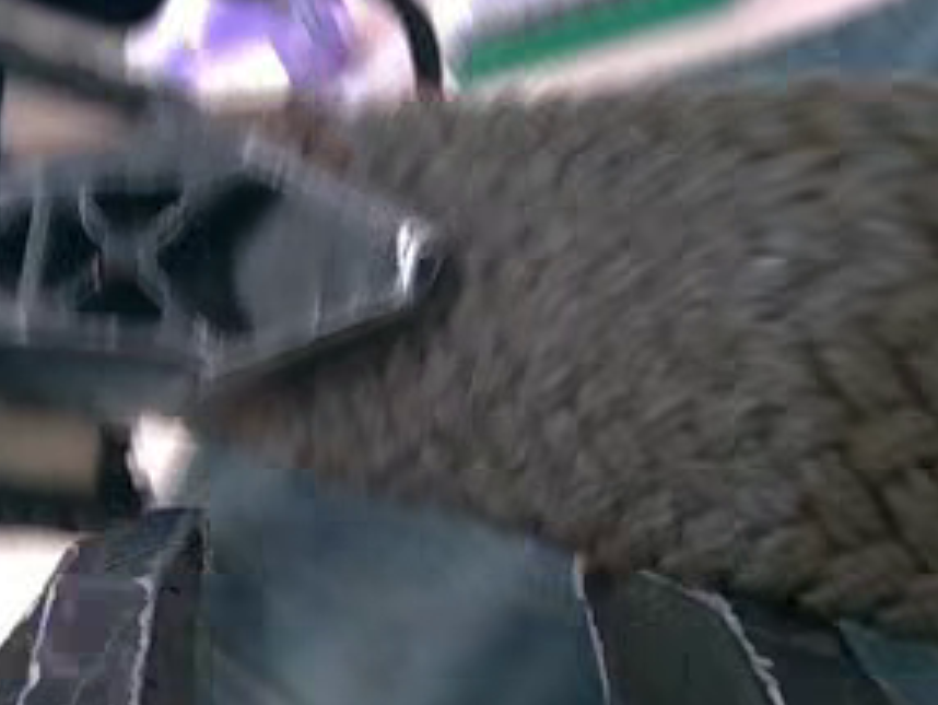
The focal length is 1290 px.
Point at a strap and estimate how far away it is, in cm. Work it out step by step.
Position in the image: (906, 352)
Endpoints: (774, 598), (830, 82)
Span in pixels = √((830 − 774)² + (598 − 82)²) = 519 px
True span ≈ 3.3 cm
Distance from the camera = focal length × true span / span in pixels = 1290 × 3.3 / 519 = 8.2 cm
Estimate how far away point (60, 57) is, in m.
0.159
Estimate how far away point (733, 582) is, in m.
0.081
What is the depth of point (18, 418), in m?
0.142
